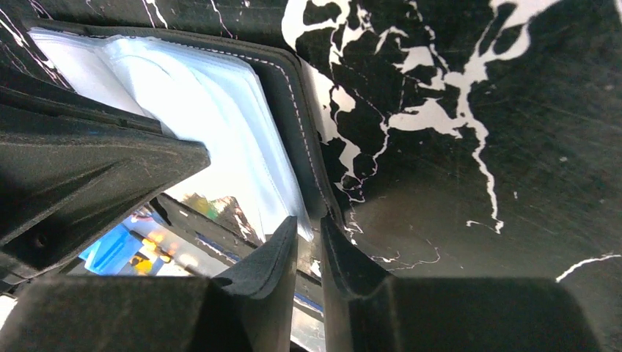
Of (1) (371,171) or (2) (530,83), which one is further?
(1) (371,171)

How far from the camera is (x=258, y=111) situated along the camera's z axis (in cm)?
10.4

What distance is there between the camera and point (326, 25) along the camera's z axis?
0.250 ft

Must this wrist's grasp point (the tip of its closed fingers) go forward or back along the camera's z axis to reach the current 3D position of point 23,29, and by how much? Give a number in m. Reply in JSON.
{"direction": "forward", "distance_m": 0.024}

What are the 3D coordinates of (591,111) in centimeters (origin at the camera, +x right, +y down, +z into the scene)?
(5.4, -1.3, 6.0)

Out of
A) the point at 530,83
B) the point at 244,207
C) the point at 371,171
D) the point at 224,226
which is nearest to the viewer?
the point at 530,83

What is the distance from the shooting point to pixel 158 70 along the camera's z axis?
115 mm

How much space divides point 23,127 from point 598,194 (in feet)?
0.512

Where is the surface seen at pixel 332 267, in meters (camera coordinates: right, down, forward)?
(0.006, 0.023, 0.085)

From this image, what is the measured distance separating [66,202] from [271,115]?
81 mm

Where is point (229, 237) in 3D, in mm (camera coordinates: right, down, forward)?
(-78, 56, 304)

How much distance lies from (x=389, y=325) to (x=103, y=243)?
2.726 ft

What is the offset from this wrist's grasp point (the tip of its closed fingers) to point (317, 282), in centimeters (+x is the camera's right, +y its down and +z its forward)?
(0.7, 6.9, 12.1)

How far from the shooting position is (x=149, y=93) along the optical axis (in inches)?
5.19

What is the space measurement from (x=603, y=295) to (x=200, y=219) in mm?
289

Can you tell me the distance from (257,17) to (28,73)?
0.794 ft

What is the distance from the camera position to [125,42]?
120 mm

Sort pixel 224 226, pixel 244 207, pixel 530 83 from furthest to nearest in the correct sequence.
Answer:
1. pixel 224 226
2. pixel 244 207
3. pixel 530 83

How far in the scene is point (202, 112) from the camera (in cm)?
12.3

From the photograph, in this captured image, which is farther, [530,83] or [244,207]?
[244,207]

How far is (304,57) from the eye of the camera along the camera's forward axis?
0.286 ft

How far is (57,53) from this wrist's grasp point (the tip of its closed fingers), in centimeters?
14.3

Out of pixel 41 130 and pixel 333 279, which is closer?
pixel 333 279

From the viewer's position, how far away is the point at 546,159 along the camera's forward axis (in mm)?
73

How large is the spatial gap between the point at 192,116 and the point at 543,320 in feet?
0.417

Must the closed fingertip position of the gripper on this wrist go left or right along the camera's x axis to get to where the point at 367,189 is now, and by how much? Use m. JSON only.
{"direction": "right", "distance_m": 0.023}

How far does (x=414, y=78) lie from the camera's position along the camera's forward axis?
0.246ft
